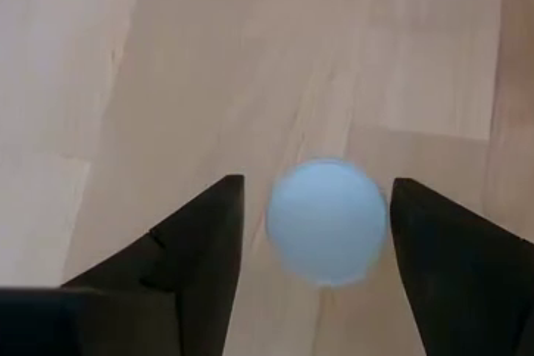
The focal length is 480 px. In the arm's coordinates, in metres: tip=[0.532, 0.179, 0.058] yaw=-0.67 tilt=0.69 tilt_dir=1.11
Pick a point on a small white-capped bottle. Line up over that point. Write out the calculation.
Small white-capped bottle: pixel (328, 221)
Spot straight below the gripper: (320, 201)
Offset right in the image ≈ 0.002 m
Offset up in the image ≈ -0.006 m
Image right, in the arm's axes = (cos(yaw), sin(yaw)) = (cos(-0.67), sin(-0.67)) = (0.784, -0.621)
Image up, in the arm's axes = (-sin(yaw), cos(yaw)) = (0.621, 0.784)
Move = offset right × image right + offset up × image up = 0.002 × (0.784, -0.621) + (-0.006) × (0.621, 0.784) = (-0.002, -0.006) m
Target = tip + move = (0.532, 0.179) + (-0.002, -0.006) = (0.530, 0.173) m
Length of the move = √((-0.002)² + (-0.006)²) = 0.006 m
Lined up already (within 0.02 m)? 0.006 < 0.02, so yes
